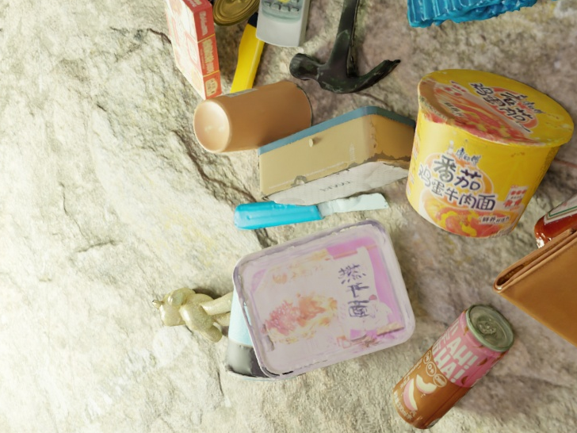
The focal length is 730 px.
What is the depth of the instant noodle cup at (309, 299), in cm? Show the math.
Edge pixels: (226, 354), (410, 301)
Physical span parallel to the image plane ≈ 20.8 cm
Apparent span = √((410 − 226)² + (354 − 301)²) = 191 px
Depth = focal length × physical span ÷ apparent span = 730 × 20.8 ÷ 191 = 79.5 cm
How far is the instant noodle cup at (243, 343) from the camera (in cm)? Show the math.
Edge pixels: (234, 286), (299, 374)
Physical span parallel to the image plane ≈ 13.0 cm
Apparent span = √((299 − 234)² + (374 − 286)²) = 109 px
Depth = focal length × physical span ÷ apparent span = 730 × 13.0 ÷ 109 = 87.1 cm
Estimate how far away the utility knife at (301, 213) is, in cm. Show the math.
Edge pixels: (233, 219), (386, 199)
Physical span parallel to the image plane ≈ 18.0 cm
Apparent span = √((386 − 233)² + (219 − 199)²) = 154 px
Depth = focal length × physical span ÷ apparent span = 730 × 18.0 ÷ 154 = 85.3 cm
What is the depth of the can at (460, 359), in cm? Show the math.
Edge pixels: (502, 315), (402, 419)
Physical span parallel to the image plane ≈ 14.7 cm
Apparent span = √((502 − 402)² + (419 − 315)²) = 144 px
Depth = focal length × physical span ÷ apparent span = 730 × 14.7 ÷ 144 = 74.5 cm
